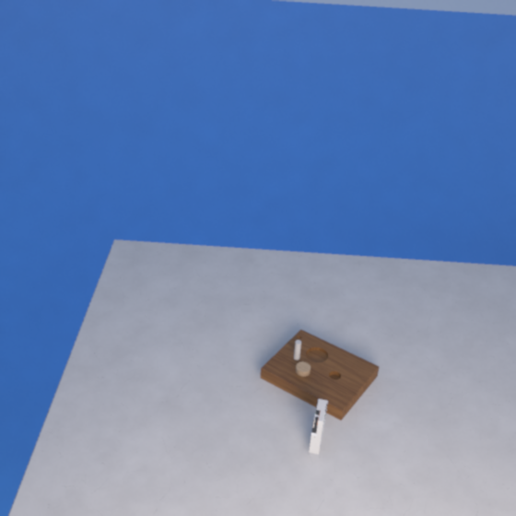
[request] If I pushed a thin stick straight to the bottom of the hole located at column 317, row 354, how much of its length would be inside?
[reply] 0.6 centimetres
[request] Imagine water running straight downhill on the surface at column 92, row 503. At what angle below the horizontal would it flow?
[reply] 0 deg
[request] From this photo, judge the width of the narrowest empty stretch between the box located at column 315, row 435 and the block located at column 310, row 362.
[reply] 3.6 centimetres
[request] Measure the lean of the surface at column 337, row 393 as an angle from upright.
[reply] 90 deg
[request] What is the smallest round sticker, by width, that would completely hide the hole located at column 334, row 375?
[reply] 1.9 centimetres
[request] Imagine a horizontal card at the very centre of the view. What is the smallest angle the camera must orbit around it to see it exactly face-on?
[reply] 55 deg
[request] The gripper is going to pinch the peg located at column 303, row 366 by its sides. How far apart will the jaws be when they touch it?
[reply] 2.3 centimetres
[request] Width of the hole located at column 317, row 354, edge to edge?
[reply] 3.6 centimetres
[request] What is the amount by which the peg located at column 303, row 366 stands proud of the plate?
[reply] 0.9 centimetres
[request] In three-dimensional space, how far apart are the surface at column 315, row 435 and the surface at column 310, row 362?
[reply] 16.3 centimetres
